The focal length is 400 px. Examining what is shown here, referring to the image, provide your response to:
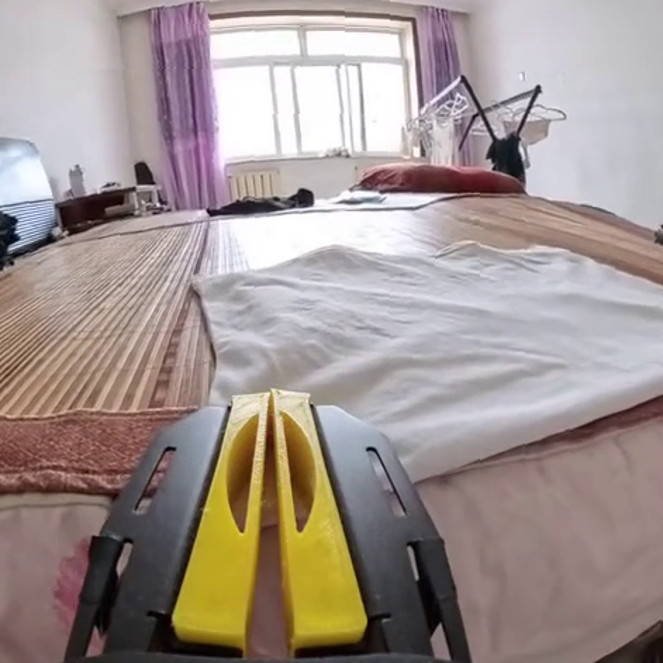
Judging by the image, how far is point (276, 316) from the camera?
36.3 centimetres

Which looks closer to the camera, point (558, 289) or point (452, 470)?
point (452, 470)

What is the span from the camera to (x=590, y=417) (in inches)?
8.98

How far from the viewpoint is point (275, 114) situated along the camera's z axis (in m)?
4.15

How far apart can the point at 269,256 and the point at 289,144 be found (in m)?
4.13

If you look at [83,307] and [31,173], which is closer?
[83,307]

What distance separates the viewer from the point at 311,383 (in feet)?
0.83

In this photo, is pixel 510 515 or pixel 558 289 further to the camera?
pixel 558 289

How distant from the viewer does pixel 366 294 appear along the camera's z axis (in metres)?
0.44

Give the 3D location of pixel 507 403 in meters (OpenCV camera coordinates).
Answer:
(0.111, 0.041, 0.236)

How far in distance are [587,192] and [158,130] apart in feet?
13.90

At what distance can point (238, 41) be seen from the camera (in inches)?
147.63

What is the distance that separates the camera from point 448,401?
0.790 ft

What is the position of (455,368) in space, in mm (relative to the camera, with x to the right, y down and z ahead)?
(88, 24, 279)

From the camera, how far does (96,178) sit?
3.06m

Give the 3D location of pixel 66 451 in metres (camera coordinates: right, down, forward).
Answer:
(-0.151, 0.065, 0.187)

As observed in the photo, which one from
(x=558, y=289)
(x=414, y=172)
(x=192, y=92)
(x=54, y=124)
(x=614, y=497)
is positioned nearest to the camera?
(x=614, y=497)

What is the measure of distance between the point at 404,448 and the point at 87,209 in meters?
2.93

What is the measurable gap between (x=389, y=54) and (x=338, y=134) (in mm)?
1167

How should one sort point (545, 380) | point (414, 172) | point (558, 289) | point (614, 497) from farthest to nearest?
point (414, 172) → point (558, 289) → point (545, 380) → point (614, 497)

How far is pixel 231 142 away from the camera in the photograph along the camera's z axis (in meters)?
4.18

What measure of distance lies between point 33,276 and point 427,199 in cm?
134.9

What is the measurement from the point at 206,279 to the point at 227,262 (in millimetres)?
178
